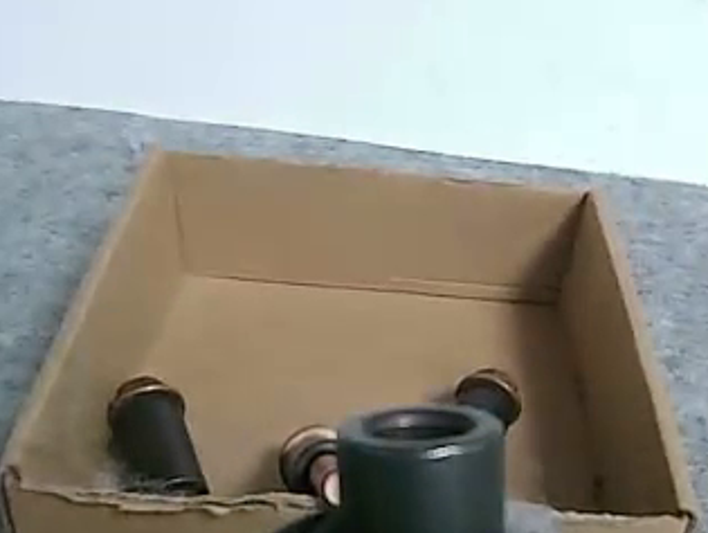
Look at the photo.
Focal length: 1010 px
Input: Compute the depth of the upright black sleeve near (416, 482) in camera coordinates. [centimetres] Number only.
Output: 11.3
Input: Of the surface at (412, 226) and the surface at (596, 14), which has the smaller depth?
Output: surface at (412, 226)
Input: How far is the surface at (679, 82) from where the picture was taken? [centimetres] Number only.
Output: 46.7
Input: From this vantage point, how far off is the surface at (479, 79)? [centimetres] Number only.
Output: 47.5
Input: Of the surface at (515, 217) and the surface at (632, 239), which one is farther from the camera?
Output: surface at (632, 239)
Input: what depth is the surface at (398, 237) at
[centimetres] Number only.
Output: 36.5
